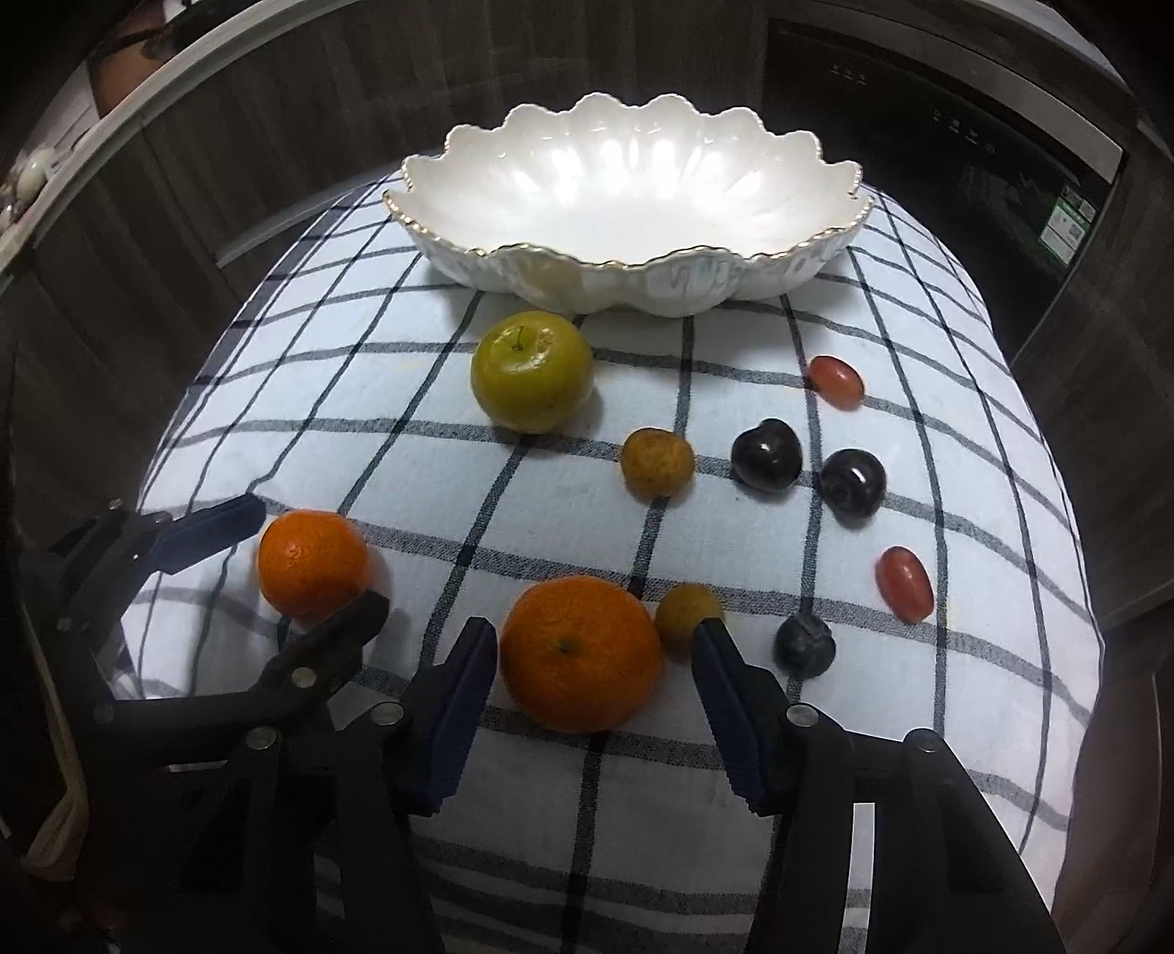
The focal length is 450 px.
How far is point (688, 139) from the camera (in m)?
0.265
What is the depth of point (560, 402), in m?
0.159
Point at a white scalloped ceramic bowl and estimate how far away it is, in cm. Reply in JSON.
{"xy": [662, 207], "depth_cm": 26.5}
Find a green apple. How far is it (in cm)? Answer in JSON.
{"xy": [532, 372], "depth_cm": 15.3}
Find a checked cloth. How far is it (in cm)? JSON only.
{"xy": [332, 398], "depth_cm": 20.3}
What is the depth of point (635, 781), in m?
0.121
